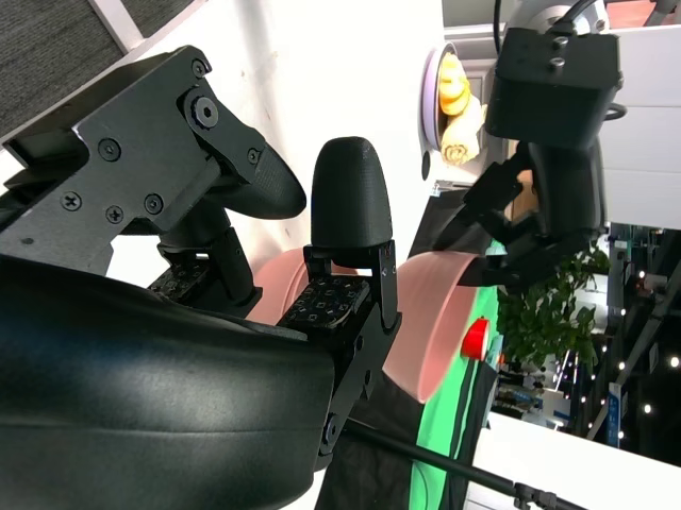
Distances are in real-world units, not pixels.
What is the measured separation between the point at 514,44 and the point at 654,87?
6.891 ft

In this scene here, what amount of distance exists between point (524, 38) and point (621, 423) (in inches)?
254.55

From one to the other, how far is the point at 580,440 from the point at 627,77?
1.542 meters

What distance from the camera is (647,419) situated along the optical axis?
16.451 ft

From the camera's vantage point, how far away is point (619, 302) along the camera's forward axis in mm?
5118

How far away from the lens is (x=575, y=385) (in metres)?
5.308

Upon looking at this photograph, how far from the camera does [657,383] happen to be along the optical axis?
4948 millimetres

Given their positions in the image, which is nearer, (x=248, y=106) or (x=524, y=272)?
(x=524, y=272)

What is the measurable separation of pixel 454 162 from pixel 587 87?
1.963 ft

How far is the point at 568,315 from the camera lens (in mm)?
3540

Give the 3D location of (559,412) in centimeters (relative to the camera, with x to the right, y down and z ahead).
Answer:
(267.0, 192.0, 514.4)

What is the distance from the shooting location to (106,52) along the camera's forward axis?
3.104 ft

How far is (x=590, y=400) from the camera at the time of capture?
5.289m

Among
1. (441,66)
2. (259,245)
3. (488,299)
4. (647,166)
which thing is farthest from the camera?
(647,166)

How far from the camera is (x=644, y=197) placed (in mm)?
2128

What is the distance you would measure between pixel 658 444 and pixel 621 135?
4.652 m

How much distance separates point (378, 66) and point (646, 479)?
182.1cm

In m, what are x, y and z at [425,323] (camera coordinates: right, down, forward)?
(0.053, 0.043, 0.273)

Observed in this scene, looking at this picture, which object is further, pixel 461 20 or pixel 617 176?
pixel 617 176

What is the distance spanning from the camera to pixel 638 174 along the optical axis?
2.057 metres

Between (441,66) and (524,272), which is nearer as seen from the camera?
(524,272)

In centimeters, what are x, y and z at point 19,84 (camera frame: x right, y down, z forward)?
(-62.7, -33.7, 80.4)

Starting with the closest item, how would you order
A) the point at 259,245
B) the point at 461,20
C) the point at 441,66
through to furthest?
1. the point at 259,245
2. the point at 441,66
3. the point at 461,20
